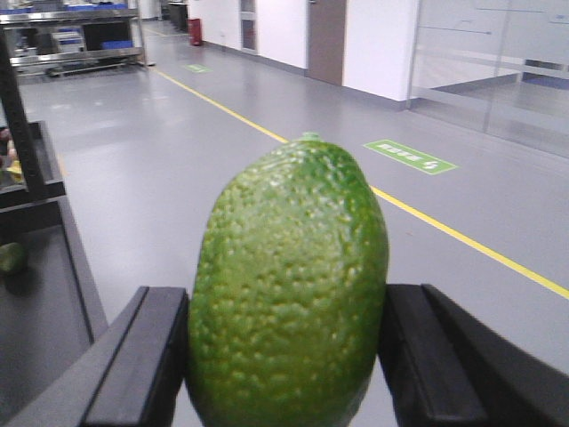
Q1. Please report the distance between the lens and the spot at pixel (486, 258). [meters]
A1. 2.18

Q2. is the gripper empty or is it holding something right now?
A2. it looks like it's holding something between its two dark fingers.

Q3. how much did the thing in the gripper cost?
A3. i can't tell what it cost from a photo.

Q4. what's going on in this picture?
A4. a shiny, rounded green object sits between two dark gripper fingers, with a grey floor marked by a yellow line, some shelving on the left and white walls in the background.

Q5. What distance separates the spot at pixel (446, 286) from the camera (meters)?
A5. 1.98

